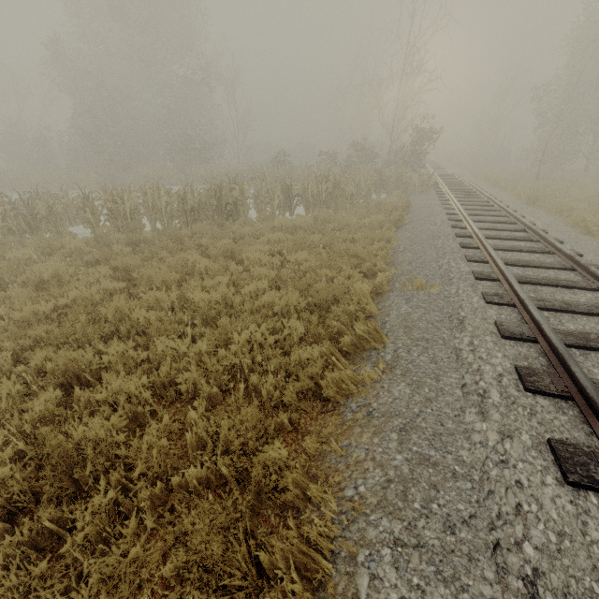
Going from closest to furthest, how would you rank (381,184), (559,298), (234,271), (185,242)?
(559,298) < (234,271) < (185,242) < (381,184)

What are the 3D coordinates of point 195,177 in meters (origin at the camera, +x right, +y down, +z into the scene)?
(-8.83, -10.33, 25.33)

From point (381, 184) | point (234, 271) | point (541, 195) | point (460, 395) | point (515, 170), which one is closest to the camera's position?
point (460, 395)

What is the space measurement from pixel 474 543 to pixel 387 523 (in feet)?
1.93

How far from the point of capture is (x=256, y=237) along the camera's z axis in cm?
1027

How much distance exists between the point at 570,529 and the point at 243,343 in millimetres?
3600

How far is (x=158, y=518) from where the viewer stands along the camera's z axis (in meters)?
2.78

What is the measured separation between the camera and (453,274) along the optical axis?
6.16 metres

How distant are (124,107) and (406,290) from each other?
108 feet

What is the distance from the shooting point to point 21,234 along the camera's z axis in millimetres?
10688

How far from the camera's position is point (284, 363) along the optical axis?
4191 mm

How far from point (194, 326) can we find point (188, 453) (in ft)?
8.87

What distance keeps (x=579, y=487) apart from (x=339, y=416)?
2.08 meters

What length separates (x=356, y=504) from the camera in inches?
90.2

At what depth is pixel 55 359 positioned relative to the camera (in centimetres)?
420

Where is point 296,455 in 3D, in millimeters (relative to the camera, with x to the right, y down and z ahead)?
(-36, 1697, 3262)

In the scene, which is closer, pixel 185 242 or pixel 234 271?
pixel 234 271

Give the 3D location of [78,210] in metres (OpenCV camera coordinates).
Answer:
(-8.69, -3.51, 11.76)

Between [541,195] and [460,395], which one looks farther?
[541,195]

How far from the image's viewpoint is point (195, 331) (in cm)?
515

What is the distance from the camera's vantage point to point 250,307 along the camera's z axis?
223 inches

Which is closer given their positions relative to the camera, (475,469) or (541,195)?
(475,469)
